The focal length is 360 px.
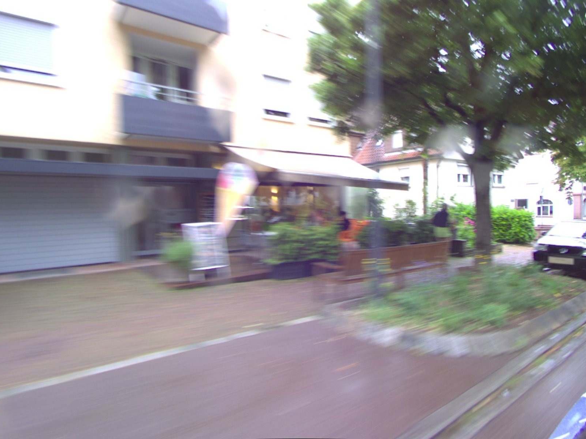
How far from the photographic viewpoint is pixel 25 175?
8.41 metres

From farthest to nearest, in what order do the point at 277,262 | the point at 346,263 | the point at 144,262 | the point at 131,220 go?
the point at 131,220 → the point at 144,262 → the point at 277,262 → the point at 346,263

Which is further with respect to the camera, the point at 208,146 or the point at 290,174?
the point at 208,146

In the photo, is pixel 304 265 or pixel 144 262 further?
pixel 144 262

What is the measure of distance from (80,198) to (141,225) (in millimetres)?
1801

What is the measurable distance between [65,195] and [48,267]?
66.1 inches

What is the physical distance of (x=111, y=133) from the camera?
30.6 ft

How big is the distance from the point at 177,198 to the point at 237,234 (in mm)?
2524

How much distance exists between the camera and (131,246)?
9625mm

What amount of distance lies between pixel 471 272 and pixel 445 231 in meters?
2.51

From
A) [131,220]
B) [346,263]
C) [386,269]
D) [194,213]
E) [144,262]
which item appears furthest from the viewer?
[194,213]

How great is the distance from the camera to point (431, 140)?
31.4 feet

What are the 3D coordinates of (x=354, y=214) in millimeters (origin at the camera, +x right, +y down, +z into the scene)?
(2529, -196, 14760)

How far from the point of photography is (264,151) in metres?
11.2

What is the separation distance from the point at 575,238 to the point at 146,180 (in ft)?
36.8

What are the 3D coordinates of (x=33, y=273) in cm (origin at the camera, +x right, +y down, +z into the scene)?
(-575, 114, 826)

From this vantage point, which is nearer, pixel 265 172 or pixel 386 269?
pixel 386 269

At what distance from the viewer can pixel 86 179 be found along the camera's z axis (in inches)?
359

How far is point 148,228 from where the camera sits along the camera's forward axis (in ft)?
35.0

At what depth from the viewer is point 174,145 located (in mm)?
10252

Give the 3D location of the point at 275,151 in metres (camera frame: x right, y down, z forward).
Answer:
(-0.53, -2.10, 11.63)

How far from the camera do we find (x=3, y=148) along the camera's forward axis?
875 cm

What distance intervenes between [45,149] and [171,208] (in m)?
3.39
